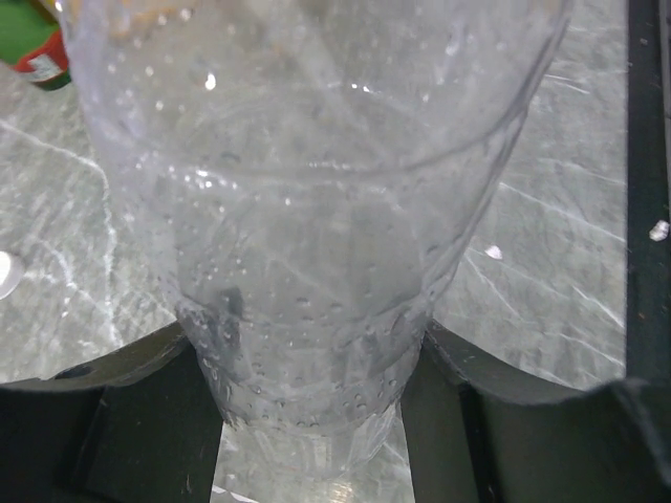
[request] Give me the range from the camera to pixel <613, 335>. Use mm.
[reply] Roughly 222 mm.
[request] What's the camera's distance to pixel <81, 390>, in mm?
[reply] 56 mm.
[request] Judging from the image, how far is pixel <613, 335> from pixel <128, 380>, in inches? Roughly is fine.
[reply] 10 in
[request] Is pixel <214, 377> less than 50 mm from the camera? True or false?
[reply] False
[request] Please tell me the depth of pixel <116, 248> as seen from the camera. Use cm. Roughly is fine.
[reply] 32 cm from the camera.
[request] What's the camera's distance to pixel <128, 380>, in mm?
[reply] Roughly 72 mm.
